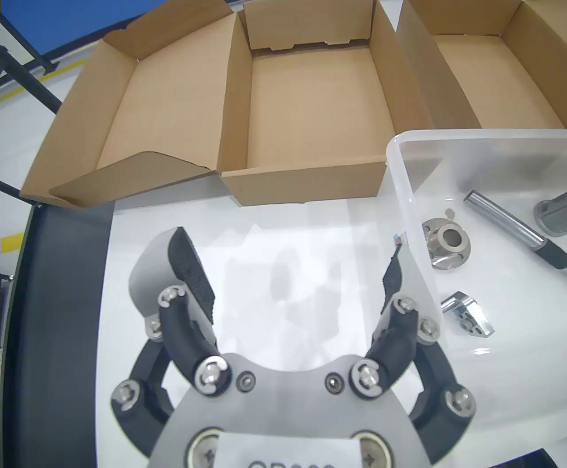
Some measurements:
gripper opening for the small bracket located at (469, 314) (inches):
1
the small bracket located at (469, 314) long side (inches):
2
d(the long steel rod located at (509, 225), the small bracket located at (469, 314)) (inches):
4
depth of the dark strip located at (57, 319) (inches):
10
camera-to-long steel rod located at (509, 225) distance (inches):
8
